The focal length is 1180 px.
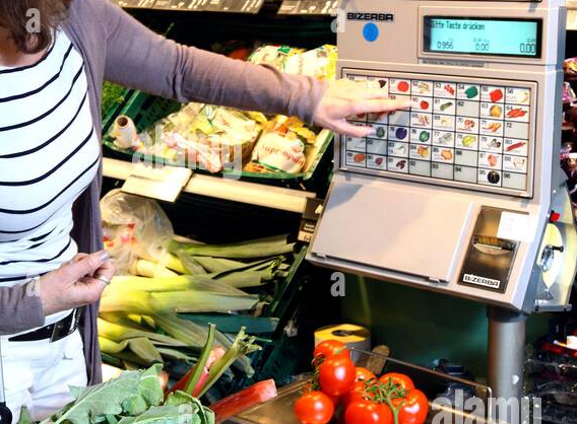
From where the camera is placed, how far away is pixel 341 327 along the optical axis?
9.20 feet

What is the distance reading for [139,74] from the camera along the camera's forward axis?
2.40 meters

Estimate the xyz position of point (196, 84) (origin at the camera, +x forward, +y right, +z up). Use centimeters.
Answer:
(244, -19, 27)

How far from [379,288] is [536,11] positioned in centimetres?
96

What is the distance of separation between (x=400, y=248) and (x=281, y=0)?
0.93 metres

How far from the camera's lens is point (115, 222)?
3425 mm

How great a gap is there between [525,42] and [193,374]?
971 mm

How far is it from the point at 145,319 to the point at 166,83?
966mm

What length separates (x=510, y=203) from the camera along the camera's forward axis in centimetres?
216

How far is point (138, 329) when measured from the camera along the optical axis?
10.5 ft

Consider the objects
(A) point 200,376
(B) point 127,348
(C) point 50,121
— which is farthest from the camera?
(B) point 127,348

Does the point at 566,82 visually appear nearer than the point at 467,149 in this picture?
No

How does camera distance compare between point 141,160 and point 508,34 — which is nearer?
point 508,34

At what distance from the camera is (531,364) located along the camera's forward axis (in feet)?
8.34

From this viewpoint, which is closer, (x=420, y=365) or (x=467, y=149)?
(x=467, y=149)

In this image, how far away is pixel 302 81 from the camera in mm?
2337

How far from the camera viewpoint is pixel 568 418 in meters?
2.50

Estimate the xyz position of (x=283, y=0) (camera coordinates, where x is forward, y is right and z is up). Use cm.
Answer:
(293, -1, 53)

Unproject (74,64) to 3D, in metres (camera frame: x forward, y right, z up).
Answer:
(2.13, -0.39, 0.27)

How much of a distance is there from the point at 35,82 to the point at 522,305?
0.95 metres

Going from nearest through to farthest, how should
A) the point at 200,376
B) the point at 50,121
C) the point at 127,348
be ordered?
the point at 50,121 < the point at 200,376 < the point at 127,348

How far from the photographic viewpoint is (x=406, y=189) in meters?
2.29

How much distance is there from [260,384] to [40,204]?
2.53 feet
